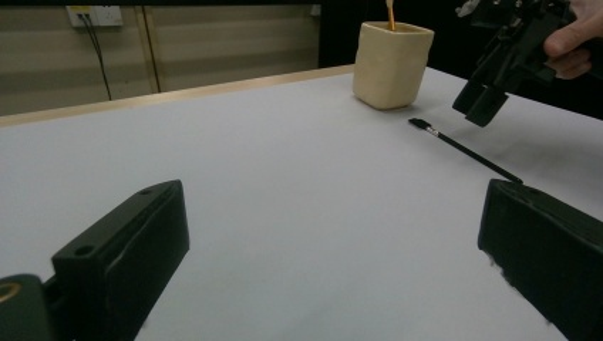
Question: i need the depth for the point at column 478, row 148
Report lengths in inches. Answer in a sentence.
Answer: The camera sees the point at column 478, row 148 at a depth of 15.1 inches.

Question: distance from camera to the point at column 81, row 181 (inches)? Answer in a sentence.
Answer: From the lens, the point at column 81, row 181 is about 11.0 inches away.

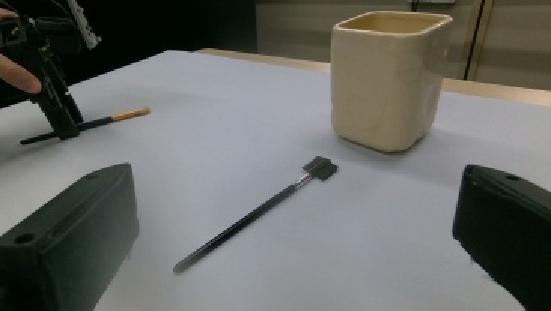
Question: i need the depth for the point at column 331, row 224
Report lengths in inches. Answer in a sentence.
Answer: The camera sees the point at column 331, row 224 at a depth of 9.4 inches.

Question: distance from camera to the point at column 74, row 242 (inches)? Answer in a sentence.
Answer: From the lens, the point at column 74, row 242 is about 2.4 inches away.

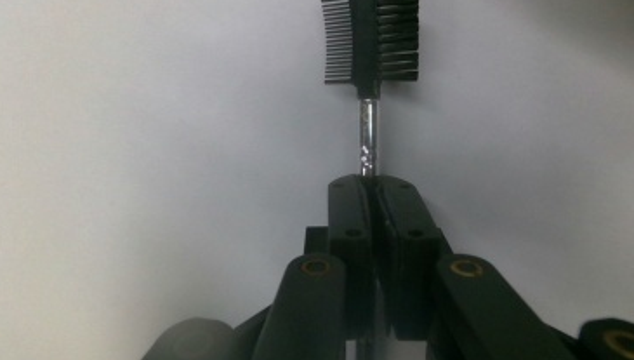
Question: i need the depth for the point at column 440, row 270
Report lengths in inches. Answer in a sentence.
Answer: The camera sees the point at column 440, row 270 at a depth of 2.6 inches.

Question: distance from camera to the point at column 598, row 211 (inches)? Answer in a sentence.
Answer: From the lens, the point at column 598, row 211 is about 4.0 inches away.

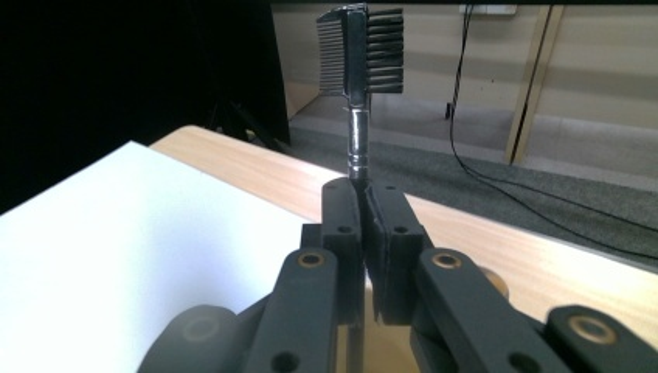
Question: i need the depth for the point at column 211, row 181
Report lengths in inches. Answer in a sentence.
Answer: The camera sees the point at column 211, row 181 at a depth of 17.0 inches.

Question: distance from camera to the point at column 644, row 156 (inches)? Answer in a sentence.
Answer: From the lens, the point at column 644, row 156 is about 52.5 inches away.

